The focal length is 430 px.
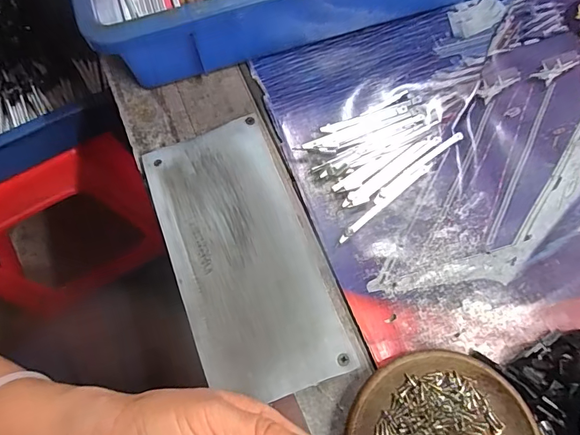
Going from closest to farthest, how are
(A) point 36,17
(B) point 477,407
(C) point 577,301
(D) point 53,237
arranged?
(B) point 477,407, (C) point 577,301, (A) point 36,17, (D) point 53,237

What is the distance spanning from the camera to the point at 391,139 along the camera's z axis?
0.332 m

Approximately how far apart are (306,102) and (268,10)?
0.076 m

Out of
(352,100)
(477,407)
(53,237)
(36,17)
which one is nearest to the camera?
(477,407)

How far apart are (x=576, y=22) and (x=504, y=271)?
0.795ft

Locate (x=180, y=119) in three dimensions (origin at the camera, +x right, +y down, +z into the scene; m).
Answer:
(-0.088, -0.079, 0.348)

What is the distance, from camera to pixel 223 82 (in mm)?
358

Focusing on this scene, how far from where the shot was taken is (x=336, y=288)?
0.994 feet

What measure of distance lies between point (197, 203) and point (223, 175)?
0.029 metres

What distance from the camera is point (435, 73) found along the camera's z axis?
35.8cm

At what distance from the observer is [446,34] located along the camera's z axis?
370 mm

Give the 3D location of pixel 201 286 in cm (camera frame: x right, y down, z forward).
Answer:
(-6.1, 4.7, 29.5)

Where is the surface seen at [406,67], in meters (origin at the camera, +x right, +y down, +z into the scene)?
(0.098, -0.126, 0.360)

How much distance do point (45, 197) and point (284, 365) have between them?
43.8 centimetres

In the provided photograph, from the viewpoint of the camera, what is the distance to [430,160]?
329 millimetres

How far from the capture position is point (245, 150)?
33.1 cm

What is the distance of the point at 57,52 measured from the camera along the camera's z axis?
1.806ft

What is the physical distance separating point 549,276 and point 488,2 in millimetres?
247

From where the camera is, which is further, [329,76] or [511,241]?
[329,76]

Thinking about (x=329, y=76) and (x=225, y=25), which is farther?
(x=329, y=76)

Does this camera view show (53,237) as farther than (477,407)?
Yes

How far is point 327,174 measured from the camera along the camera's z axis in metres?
0.325

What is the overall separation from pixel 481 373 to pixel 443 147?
6.56 inches
